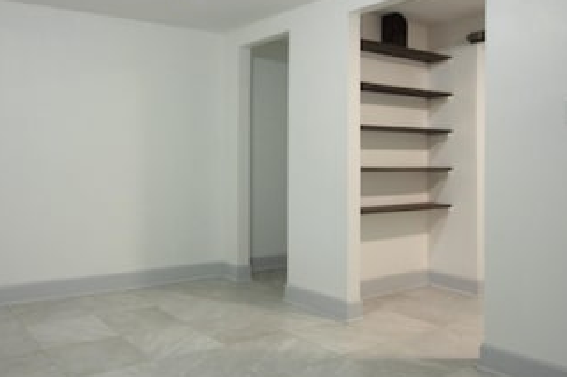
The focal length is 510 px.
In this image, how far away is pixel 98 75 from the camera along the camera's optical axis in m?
4.41

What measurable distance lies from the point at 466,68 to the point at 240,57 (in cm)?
215

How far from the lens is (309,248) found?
424cm

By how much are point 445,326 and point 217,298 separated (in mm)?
1848

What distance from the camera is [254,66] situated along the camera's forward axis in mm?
5560

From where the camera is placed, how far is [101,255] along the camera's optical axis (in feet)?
14.7

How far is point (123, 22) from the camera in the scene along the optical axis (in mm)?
4520

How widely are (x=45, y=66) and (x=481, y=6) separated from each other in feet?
12.7

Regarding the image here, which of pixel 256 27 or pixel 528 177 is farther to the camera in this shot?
pixel 256 27

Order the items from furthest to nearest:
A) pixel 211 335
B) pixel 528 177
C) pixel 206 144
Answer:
pixel 206 144
pixel 211 335
pixel 528 177

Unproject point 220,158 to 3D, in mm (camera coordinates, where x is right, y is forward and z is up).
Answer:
(-691, 5286, 323)

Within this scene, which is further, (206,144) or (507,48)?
(206,144)

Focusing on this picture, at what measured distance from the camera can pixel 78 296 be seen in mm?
4308

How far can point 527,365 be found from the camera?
116 inches

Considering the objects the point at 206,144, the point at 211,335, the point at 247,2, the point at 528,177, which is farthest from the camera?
the point at 206,144

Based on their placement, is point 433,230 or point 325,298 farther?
point 433,230

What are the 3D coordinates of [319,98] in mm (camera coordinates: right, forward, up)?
(264, 4065, 725)

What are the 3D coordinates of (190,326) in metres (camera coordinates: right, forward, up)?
(-0.70, 3.66, -1.00)

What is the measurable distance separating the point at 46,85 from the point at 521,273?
377 centimetres

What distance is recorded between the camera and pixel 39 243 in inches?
162

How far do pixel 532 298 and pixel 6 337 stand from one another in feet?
10.7

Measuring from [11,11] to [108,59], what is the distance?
899mm

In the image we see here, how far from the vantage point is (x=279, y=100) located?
5.81 metres
